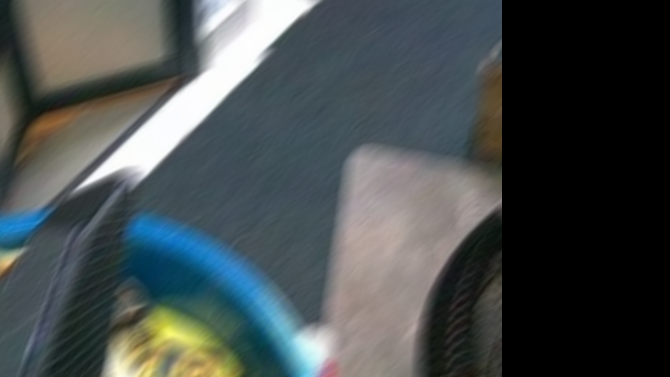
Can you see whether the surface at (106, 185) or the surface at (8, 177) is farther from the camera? the surface at (8, 177)
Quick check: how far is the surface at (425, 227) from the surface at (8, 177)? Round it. 67 cm
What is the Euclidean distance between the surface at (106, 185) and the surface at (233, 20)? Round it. 126 cm
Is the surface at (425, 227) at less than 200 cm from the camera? yes
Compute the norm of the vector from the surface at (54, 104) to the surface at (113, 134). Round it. 12 cm
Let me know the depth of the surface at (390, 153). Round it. 115 cm
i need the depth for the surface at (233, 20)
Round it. 132 cm
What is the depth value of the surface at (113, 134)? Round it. 117 cm
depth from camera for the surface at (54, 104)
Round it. 117 cm
